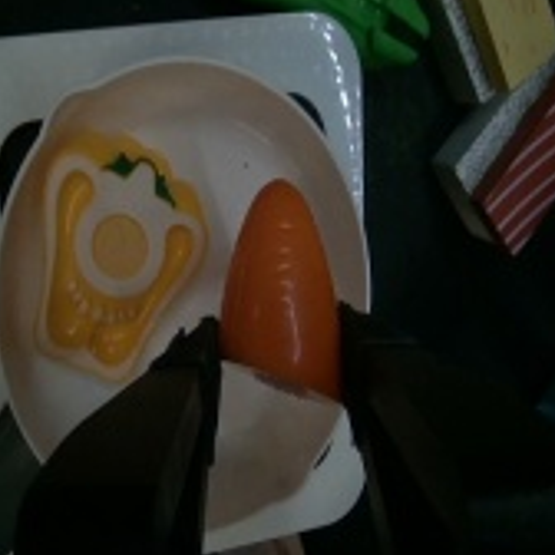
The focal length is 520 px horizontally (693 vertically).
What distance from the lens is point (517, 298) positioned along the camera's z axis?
25.3 centimetres

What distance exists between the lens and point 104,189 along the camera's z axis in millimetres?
174

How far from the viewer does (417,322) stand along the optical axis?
244mm

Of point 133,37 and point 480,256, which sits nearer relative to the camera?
point 133,37

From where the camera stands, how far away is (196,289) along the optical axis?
189 millimetres

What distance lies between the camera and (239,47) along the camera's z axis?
0.185 metres

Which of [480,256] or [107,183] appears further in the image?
[480,256]

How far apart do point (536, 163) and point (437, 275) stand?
5.4 cm

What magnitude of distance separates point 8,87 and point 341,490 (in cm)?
17.8

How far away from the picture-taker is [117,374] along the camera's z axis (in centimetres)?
18.2

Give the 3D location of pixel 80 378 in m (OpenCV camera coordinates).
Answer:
(-0.070, 0.027, 0.182)

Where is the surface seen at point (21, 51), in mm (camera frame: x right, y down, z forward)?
(-88, -58, 173)

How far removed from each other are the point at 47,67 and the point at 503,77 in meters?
0.172

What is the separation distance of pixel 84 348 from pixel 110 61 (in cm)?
7.6

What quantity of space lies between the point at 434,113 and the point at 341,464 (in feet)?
0.398

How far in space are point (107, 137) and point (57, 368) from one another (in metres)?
0.064

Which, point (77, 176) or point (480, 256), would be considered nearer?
point (77, 176)

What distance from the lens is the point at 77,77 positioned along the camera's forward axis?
176 millimetres

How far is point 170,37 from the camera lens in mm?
181

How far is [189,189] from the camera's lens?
181 mm

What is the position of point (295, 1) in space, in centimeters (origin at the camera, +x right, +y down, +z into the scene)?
(0.7, -7.7, 19.2)
